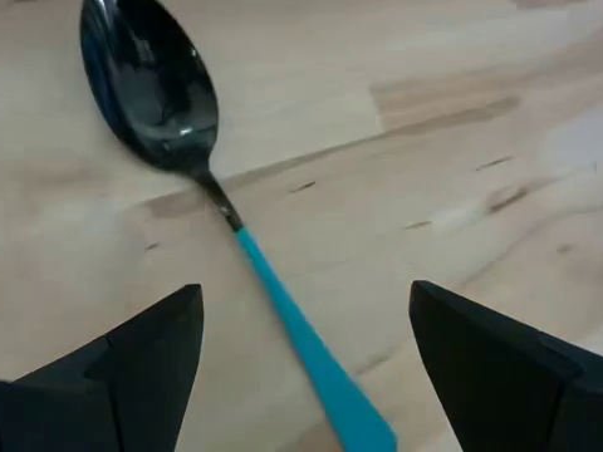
**Question:** distance from camera to point (395, 53)?
**Answer:** ~0.206 m

**Question:** What's the depth of point (403, 23) in this frame?
**Answer:** ~0.212 m

**Question:** From the camera, how far is point (480, 394)?
**Answer:** ~0.079 m

